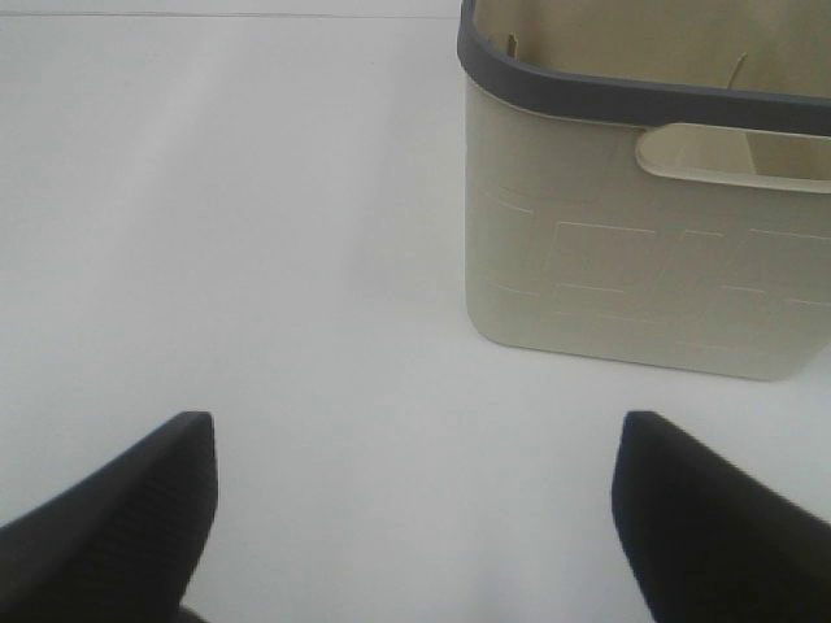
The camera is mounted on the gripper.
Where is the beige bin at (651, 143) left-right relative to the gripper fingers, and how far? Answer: Estimate: 104 millimeters right.
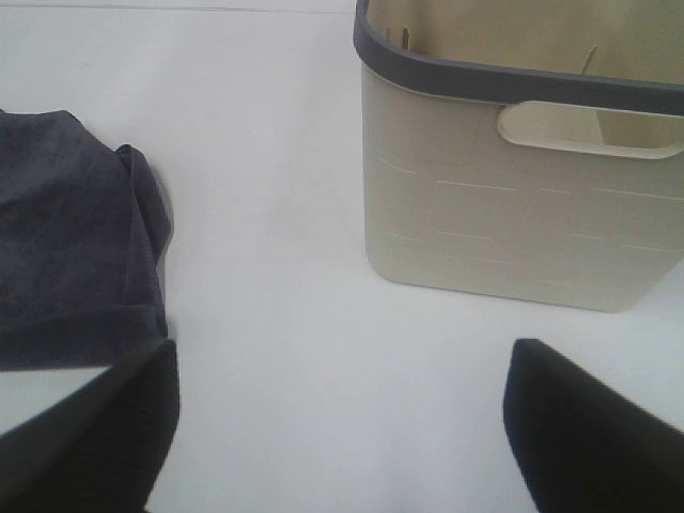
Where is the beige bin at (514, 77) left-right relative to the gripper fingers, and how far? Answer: Estimate: 82 millimeters right.
